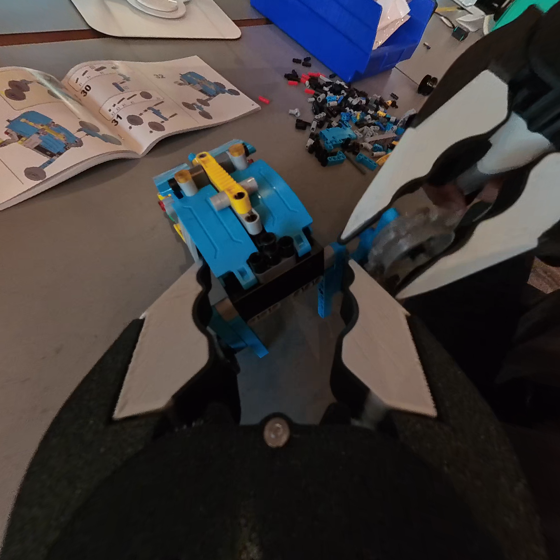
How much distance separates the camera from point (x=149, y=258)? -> 0.198 meters
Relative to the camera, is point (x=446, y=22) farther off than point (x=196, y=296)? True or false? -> True
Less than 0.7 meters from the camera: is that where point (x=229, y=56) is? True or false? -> True
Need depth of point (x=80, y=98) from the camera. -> 0.248 meters
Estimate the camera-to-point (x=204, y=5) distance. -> 0.401 meters
